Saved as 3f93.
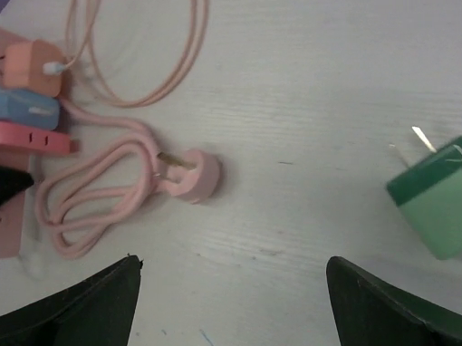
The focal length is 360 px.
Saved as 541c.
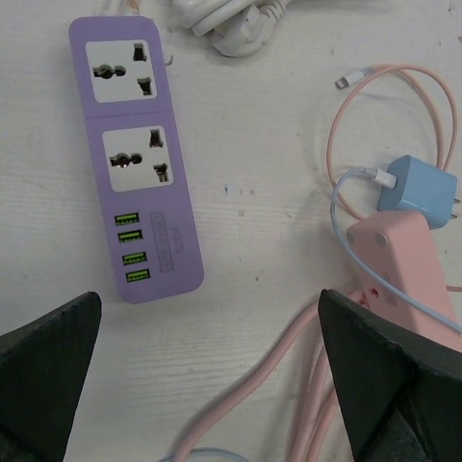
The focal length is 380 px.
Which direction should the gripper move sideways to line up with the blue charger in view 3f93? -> left
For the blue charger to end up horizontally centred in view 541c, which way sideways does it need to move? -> left
